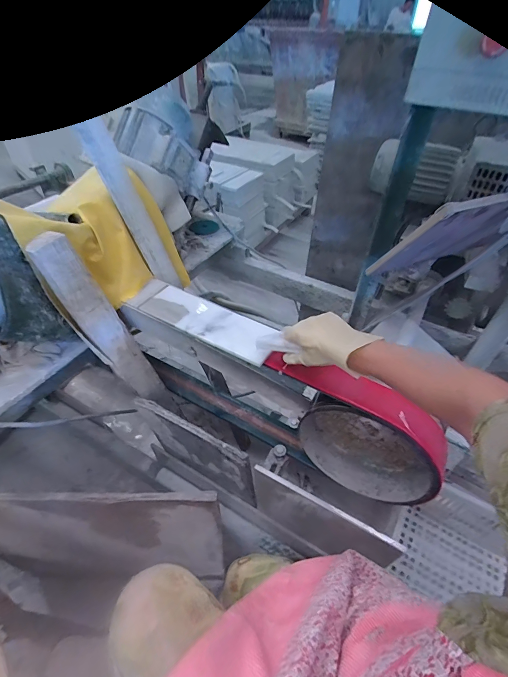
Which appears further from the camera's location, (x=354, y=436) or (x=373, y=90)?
(x=373, y=90)

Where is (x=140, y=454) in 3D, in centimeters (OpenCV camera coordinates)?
(-36.9, 37.5, 111.2)

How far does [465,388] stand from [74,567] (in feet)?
3.667

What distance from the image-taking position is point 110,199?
71.2cm

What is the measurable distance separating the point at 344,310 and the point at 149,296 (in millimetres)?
773

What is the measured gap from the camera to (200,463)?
35.31 inches

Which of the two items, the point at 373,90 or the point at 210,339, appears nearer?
the point at 210,339

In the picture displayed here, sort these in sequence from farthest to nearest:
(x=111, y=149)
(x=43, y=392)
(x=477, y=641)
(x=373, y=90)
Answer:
(x=43, y=392), (x=373, y=90), (x=111, y=149), (x=477, y=641)

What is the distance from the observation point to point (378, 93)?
0.969 meters

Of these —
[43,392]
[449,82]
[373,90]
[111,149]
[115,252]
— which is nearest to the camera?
[449,82]

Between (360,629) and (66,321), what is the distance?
2.218 ft

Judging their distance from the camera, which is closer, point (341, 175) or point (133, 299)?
point (133, 299)

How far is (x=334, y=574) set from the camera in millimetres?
482

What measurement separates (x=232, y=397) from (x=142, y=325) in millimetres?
310

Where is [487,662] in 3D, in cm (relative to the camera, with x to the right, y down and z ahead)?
(13.1, 18.2, 19.3)

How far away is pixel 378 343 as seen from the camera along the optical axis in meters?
0.471

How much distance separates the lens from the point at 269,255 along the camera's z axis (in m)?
2.513

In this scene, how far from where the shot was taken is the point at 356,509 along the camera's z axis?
40.32 inches

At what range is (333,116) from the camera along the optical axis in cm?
106.5

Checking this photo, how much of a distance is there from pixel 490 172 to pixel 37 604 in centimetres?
170.8

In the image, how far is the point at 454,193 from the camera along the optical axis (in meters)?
0.899

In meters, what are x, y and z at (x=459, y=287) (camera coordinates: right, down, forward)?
(0.580, -0.143, 0.969)

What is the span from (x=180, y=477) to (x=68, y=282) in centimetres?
69.8
